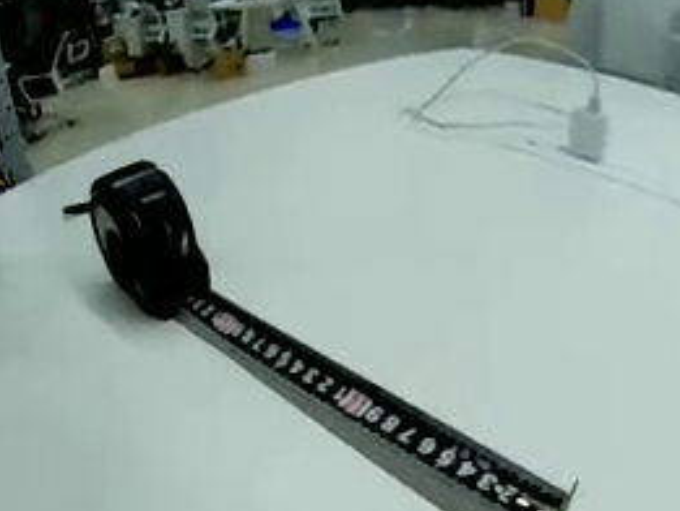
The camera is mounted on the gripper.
| estimated depth of point (x=410, y=501) (cm) | 19.8 |
| farther from lens, point (x=459, y=168) or point (x=647, y=222) | point (x=459, y=168) |
| nearer item, point (x=600, y=361) vs point (x=157, y=95) | point (x=600, y=361) |
| point (x=371, y=43) z distance from camera (cm) | 421.7 |
| point (x=225, y=14) depth (from camera) (cm) | 385.7 |
| distance between point (x=459, y=168) and point (x=647, y=222) (cm) | 17.4 |
